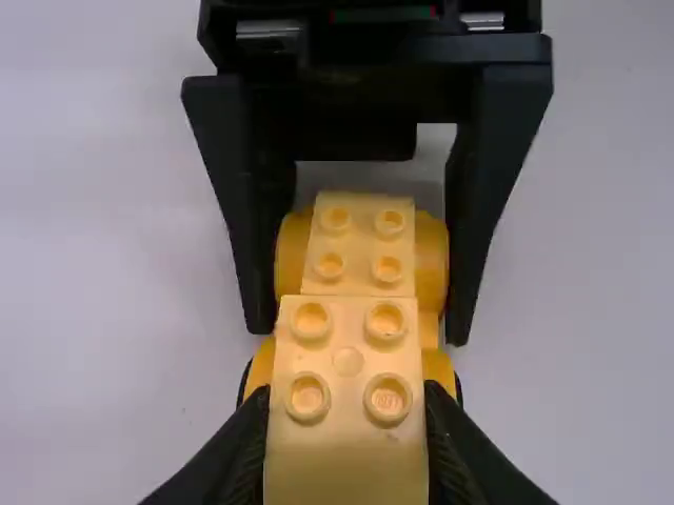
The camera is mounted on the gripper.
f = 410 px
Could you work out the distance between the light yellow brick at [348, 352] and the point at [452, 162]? 97 mm
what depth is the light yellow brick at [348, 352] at 89 mm
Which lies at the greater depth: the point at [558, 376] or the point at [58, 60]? The point at [58, 60]
